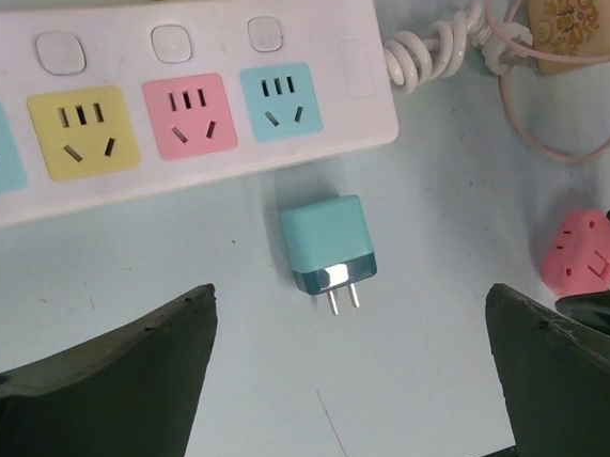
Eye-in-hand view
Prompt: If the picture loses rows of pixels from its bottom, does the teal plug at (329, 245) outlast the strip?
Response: No.

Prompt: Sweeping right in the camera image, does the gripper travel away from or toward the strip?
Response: Away from.

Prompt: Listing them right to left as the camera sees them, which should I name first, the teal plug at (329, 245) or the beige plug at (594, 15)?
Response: The beige plug.

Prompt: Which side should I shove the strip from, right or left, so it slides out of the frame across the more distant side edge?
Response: Left.

